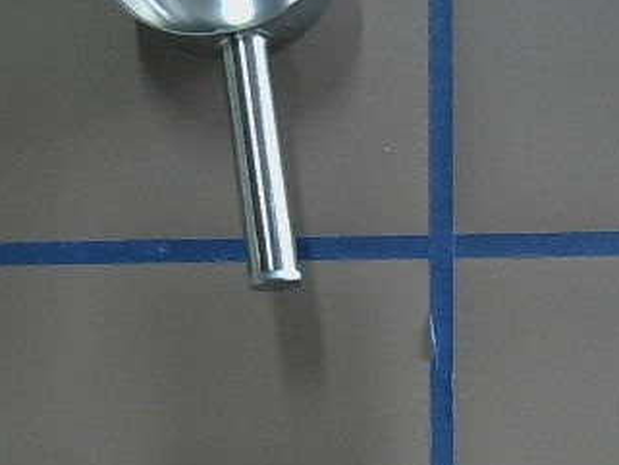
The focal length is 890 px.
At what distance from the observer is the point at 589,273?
35.5 cm

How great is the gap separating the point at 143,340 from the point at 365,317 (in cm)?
9.5

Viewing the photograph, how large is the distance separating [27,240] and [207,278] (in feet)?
0.264

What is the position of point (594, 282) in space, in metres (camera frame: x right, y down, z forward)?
(0.116, 0.020, 0.354)

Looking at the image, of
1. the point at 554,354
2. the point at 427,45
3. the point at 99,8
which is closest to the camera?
the point at 554,354

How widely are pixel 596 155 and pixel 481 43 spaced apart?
6.7 cm

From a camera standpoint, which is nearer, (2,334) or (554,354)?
(554,354)

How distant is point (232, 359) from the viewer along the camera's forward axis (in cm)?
37.9

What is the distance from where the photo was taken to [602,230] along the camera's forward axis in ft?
1.169

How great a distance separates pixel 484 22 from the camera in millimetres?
375

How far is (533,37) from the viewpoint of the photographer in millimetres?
370

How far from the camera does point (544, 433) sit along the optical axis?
1.154ft

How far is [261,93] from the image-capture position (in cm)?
33.9

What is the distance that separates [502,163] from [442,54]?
0.171 feet

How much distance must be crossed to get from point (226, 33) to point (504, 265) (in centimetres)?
14.1

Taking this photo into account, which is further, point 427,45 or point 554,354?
point 427,45

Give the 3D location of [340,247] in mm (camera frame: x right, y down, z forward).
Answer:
(13, 7, 376)

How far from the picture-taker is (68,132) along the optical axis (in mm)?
403

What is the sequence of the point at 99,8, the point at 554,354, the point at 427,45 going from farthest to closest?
the point at 99,8
the point at 427,45
the point at 554,354

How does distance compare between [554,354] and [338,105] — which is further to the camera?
[338,105]

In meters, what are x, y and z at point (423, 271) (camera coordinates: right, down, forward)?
(0.047, 0.016, 0.368)

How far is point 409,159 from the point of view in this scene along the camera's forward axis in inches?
14.74

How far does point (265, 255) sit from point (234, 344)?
71 mm
